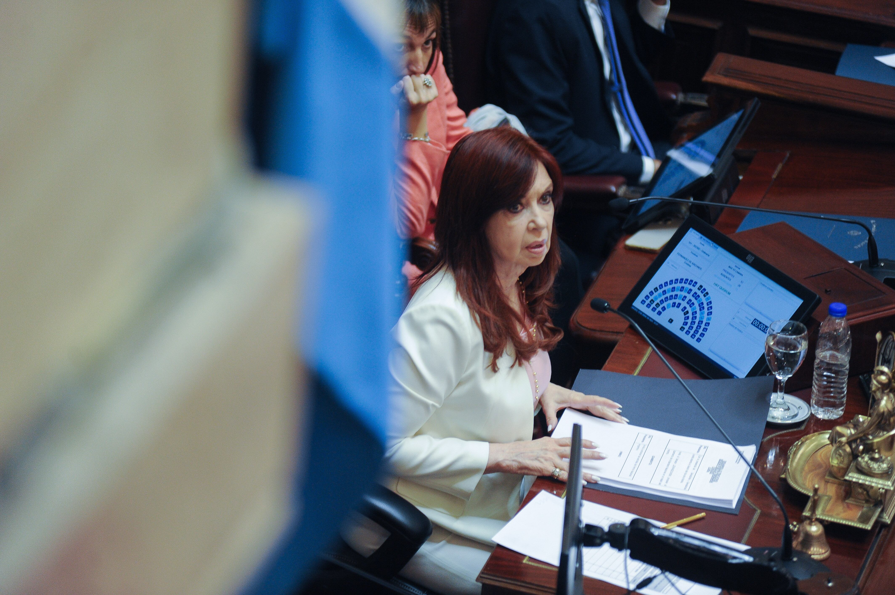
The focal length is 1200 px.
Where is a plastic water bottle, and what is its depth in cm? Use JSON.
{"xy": [831, 365], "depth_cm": 172.6}
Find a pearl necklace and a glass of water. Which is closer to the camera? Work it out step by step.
Pearl necklace: pixel (532, 337), depth ≈ 190.0 cm
Glass of water: pixel (784, 362), depth ≈ 172.0 cm
Comparison: 172.0 < 190.0
Answer: glass of water
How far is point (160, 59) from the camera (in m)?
0.70
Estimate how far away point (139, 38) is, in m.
0.70
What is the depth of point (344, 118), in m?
0.72
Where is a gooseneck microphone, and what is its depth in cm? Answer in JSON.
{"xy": [787, 556], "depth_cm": 143.5}
